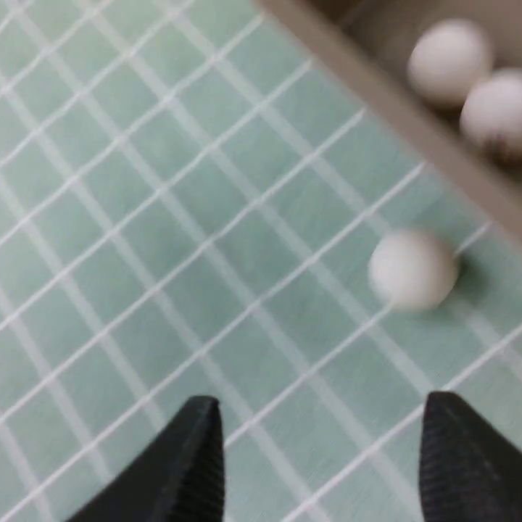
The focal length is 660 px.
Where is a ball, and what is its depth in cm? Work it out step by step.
Pixel: (414, 265)
Edges: (376, 246), (447, 293)
Size in the image = sqrt((447 - 376)^2 + (293 - 246)^2) = 85 px
Physical size ≈ 4.1 cm
Distance = focal length * physical size / size in the image = 660 * 4.1 / 85 = 31.8 cm
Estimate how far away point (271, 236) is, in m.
0.370
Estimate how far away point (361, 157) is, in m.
0.372
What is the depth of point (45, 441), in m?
0.365
